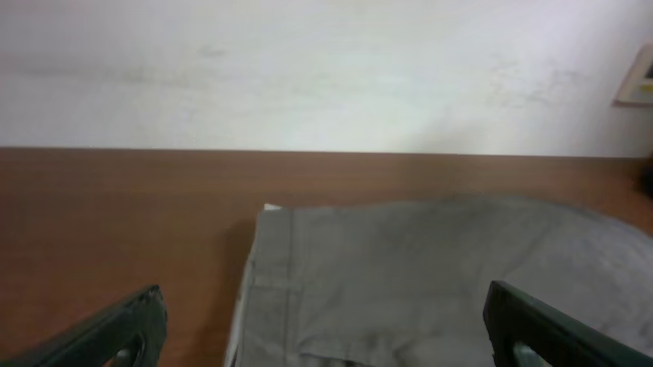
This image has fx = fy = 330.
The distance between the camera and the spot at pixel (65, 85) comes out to 20.1 in.
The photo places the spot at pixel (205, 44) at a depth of 20.7 in.
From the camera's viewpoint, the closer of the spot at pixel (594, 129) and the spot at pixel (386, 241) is the spot at pixel (386, 241).
